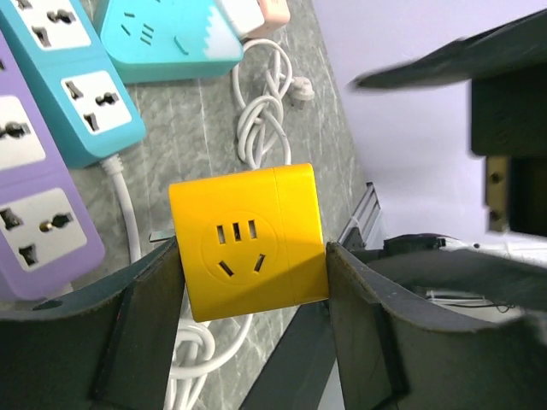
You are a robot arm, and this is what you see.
At what distance from the camera does the surface at (150, 377) appear?
A) 5.0 centimeters
B) 10.1 centimeters
C) 20.4 centimeters
=> B
what is distance of the surface at (235, 361) to the camera
A) 31.2 centimeters
B) 18.9 centimeters
C) 51.4 centimeters
=> A
If I'm looking through this camera, how far away is the surface at (419, 274)?
A) 8.9 centimeters
B) 14.2 centimeters
=> B
How far away does the surface at (120, 111) sit from the point where this was shot?
A) 12.7 centimeters
B) 21.5 centimeters
=> B
